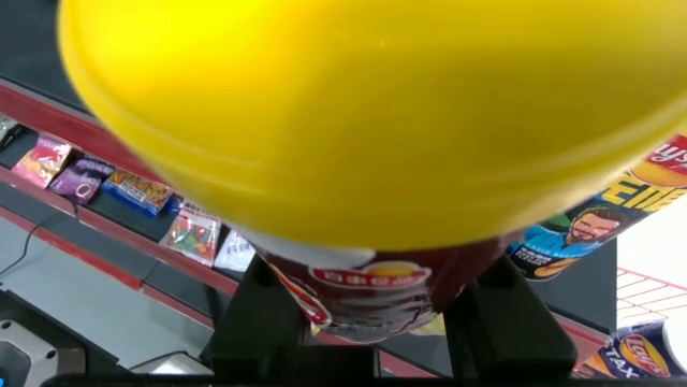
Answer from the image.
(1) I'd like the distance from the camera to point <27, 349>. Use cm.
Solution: Around 36.2 centimeters.
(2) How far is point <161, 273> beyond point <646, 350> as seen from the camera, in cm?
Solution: Depth difference is 70.8 centimeters.
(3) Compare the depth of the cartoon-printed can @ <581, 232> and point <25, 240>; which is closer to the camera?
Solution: The cartoon-printed can @ <581, 232> is nearer the lens.
